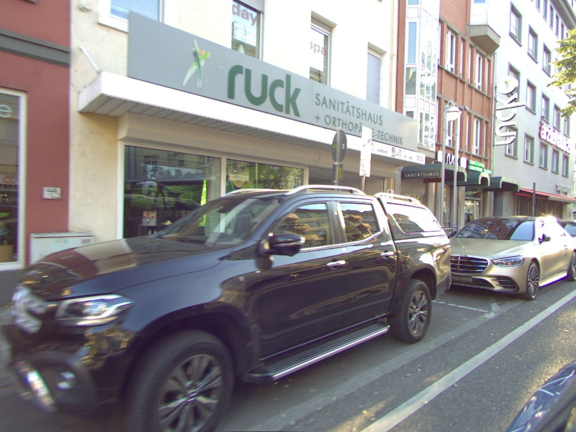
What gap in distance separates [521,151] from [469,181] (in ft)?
33.5

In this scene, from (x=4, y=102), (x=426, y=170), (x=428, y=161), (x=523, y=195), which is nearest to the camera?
(x=4, y=102)

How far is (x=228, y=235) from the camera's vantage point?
124 inches

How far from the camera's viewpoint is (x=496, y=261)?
6687 mm

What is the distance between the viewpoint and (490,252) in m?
6.81

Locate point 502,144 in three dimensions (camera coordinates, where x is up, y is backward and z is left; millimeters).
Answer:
(3495, -18980, -10834)

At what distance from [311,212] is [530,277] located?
16.4 feet

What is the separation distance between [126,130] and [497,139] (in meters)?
17.8

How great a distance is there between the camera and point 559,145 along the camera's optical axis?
89.0 feet

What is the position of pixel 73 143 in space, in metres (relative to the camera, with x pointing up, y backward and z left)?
(1.10, -5.42, 3.40)

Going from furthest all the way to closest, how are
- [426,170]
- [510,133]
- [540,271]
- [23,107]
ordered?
[510,133] > [426,170] > [540,271] > [23,107]

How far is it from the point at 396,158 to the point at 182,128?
6.35 metres

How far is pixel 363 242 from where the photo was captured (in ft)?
12.0

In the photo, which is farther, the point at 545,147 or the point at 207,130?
the point at 545,147

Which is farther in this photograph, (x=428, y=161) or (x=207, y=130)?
(x=428, y=161)

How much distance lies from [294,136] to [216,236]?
4.66m

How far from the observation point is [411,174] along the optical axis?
39.5 ft

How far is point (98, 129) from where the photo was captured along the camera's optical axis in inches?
222

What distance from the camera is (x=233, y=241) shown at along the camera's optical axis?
2827 mm

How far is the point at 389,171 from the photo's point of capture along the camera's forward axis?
11.0 m

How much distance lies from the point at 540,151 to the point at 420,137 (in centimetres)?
1645

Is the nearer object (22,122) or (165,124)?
(22,122)

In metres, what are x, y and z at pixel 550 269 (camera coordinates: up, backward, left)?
(-1.00, -7.39, -5.11)
